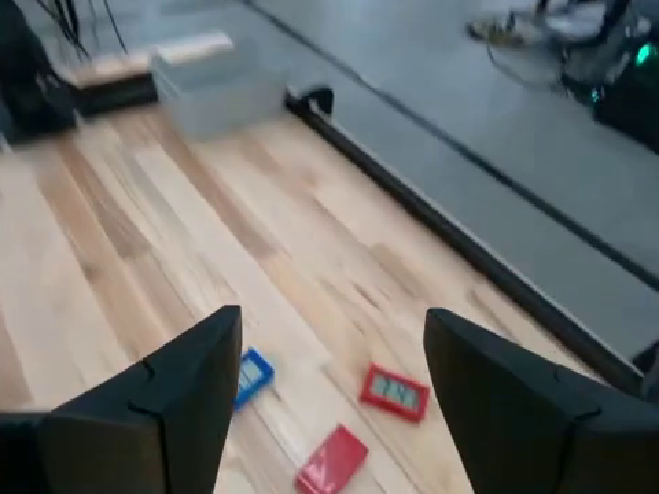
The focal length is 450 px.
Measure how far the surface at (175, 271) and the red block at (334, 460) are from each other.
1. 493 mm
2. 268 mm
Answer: 2
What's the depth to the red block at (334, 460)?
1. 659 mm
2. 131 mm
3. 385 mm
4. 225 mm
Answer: 3
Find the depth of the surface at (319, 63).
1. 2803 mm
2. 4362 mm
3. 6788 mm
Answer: 1
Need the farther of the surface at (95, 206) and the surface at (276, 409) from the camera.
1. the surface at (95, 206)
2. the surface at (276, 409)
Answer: 1
